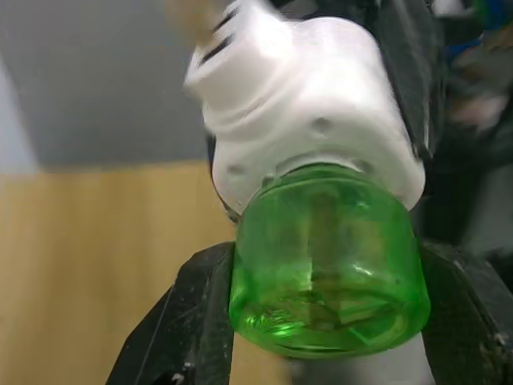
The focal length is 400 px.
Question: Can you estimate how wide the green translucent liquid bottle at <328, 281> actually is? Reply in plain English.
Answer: My estimate is 3.8cm.

